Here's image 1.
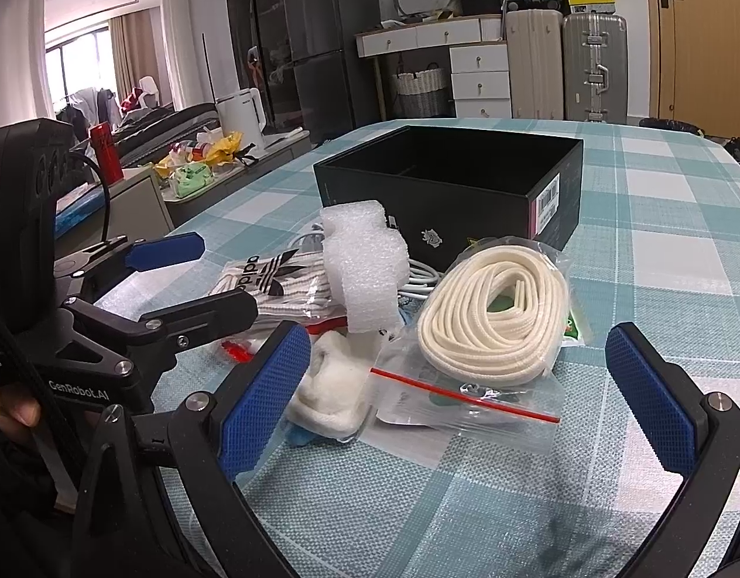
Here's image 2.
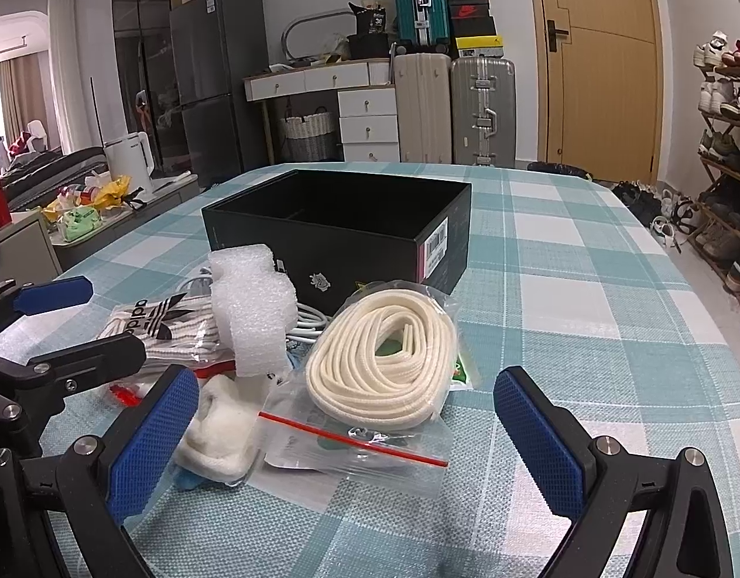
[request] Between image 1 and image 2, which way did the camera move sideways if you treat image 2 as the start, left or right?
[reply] left
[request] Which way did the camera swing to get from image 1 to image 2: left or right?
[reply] right
